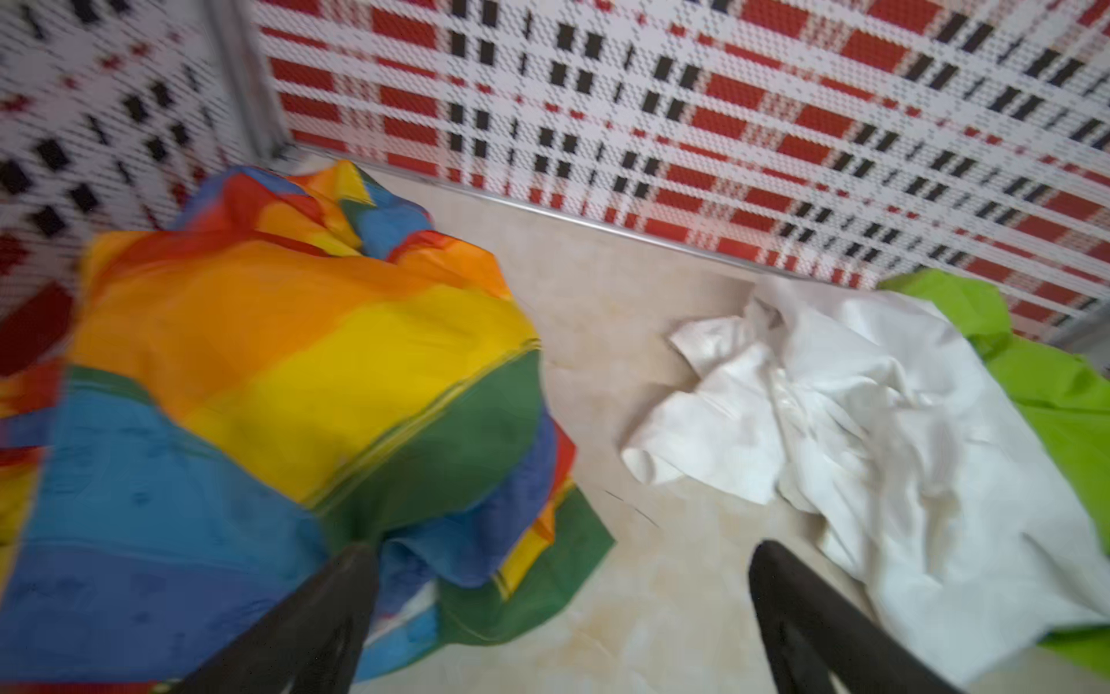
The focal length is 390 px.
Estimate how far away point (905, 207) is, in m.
0.529
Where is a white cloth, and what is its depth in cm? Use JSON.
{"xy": [846, 403], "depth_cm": 32.3}
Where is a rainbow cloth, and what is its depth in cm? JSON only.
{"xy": [291, 398], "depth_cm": 16.7}
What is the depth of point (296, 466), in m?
0.167
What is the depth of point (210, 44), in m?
0.392
